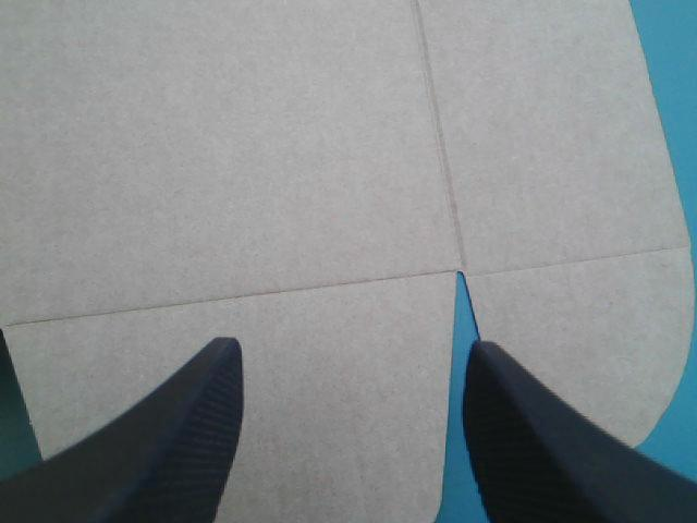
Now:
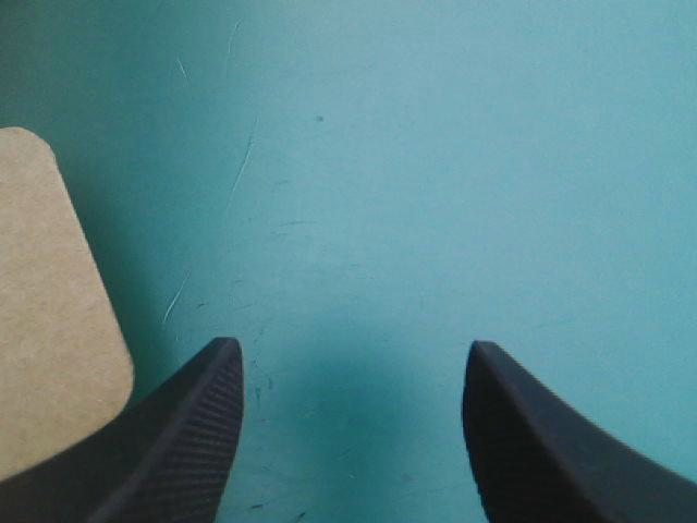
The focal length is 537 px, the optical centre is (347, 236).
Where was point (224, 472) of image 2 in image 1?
on the gripper
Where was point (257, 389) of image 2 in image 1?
[266, 379]
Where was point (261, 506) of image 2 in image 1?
[272, 503]
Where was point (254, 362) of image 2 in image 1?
[262, 350]
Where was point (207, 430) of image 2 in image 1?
on the gripper
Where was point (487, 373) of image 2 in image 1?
on the gripper
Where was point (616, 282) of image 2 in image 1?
[651, 262]
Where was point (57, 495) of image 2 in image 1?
on the gripper
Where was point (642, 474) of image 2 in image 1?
on the gripper
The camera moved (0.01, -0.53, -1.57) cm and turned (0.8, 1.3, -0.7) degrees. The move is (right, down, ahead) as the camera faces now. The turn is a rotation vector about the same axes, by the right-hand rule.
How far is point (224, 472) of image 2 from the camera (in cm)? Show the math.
Match in image 1: it moves with the camera, so can't triangulate
Depth ≈ 10.9 cm
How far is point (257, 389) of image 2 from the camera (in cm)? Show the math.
Match in image 1: (266, 379)
Lens distortion: small
With the camera's turn undone = (266, 379) rotated by (-0.8, -1.3, 0.7) degrees = (251, 387)
Parallax in x = 251 - 257 = -6 px, too small to triangulate
Depth ≈ 23.3 cm
